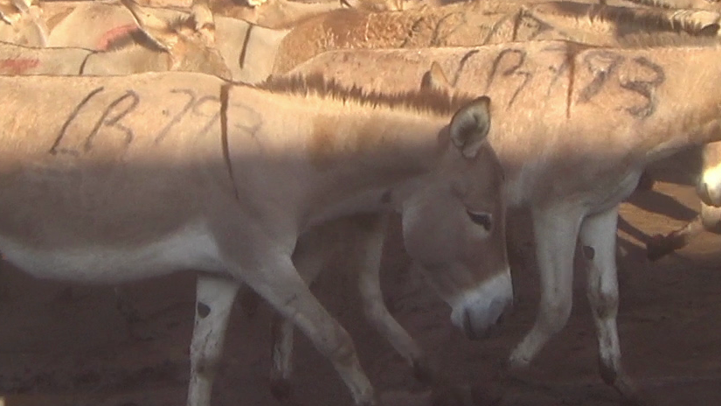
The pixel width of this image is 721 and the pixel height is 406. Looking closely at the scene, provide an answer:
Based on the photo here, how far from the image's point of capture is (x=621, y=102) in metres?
6.31

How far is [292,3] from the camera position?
11.5 meters

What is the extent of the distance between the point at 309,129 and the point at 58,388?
245 centimetres

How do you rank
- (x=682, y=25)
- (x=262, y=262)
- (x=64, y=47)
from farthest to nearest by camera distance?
(x=64, y=47)
(x=682, y=25)
(x=262, y=262)

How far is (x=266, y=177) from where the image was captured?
5.76 meters

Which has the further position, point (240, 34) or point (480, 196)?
point (240, 34)

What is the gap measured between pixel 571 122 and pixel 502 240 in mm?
823

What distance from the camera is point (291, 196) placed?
5780mm

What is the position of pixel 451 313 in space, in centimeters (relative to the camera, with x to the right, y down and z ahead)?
(40, 48, 601)

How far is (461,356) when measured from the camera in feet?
23.6

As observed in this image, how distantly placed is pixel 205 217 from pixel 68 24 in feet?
21.2

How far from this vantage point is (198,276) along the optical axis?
601 centimetres

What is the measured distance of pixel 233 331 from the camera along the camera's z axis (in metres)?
8.09

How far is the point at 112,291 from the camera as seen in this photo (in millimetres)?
8695

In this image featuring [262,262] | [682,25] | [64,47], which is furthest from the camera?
[64,47]

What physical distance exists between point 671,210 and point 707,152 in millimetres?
2878

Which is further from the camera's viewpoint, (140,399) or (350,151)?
(140,399)

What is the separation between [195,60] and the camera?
901 centimetres

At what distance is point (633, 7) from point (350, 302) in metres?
2.45

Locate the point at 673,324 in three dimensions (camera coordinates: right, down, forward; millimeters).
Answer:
(1713, 662, 7517)

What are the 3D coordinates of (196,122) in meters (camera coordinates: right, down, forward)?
(-0.70, -0.35, 5.90)

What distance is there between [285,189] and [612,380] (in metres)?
1.73

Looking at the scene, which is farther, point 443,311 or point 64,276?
point 443,311
